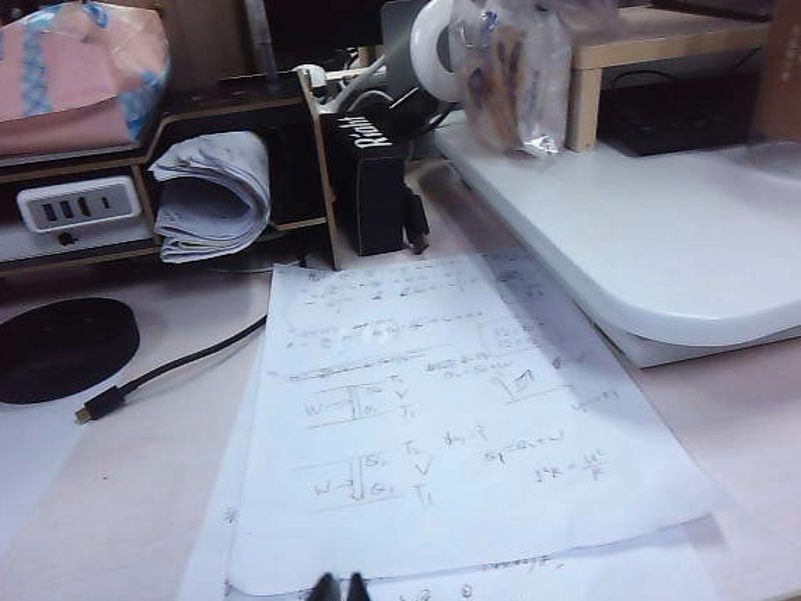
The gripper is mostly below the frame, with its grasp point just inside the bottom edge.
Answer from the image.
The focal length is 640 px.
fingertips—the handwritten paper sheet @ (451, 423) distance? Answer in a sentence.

The fingertips are 24.5 centimetres from the handwritten paper sheet @ (451, 423).

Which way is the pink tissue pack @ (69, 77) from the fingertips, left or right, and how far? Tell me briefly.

Best guess: 21.4 centimetres left.

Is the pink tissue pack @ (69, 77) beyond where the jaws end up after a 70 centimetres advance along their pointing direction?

No

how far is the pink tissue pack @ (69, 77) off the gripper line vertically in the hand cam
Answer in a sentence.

Nudge it 0.8 centimetres up.

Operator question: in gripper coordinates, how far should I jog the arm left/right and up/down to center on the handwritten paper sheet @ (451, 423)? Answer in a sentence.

In the gripper frame, pointing the fingers straight at the handwritten paper sheet @ (451, 423) calls for a shift of 2.9 centimetres right and 13.6 centimetres down.

